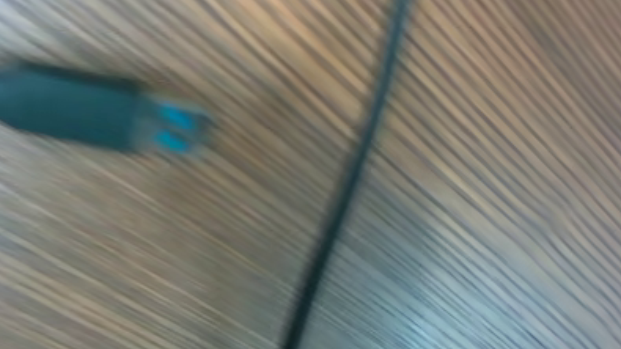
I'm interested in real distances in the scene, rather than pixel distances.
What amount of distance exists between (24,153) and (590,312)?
162 millimetres

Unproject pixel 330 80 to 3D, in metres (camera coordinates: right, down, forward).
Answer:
(0.004, -0.021, 0.118)

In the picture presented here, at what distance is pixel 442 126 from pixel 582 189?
4.9 centimetres

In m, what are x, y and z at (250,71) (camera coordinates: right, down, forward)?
(-0.013, -0.022, 0.112)

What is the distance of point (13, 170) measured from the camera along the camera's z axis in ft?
0.334

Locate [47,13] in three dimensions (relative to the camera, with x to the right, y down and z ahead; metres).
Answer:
(-0.051, -0.032, 0.098)

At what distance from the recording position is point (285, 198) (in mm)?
121

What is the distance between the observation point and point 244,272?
123 mm

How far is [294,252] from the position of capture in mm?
125

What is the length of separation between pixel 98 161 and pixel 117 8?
0.103ft

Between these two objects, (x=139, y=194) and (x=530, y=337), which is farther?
(x=530, y=337)

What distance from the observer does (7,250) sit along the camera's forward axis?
105mm

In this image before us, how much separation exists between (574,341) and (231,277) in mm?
111

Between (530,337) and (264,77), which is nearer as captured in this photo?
(264,77)

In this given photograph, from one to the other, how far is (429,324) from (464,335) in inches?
0.49

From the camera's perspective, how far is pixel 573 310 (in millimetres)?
157

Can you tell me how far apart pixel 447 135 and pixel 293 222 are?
4.4cm

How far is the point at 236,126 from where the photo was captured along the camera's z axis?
0.114 metres

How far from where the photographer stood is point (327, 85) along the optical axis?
11.8cm

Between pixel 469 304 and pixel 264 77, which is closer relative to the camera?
pixel 264 77

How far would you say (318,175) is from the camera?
0.122 metres
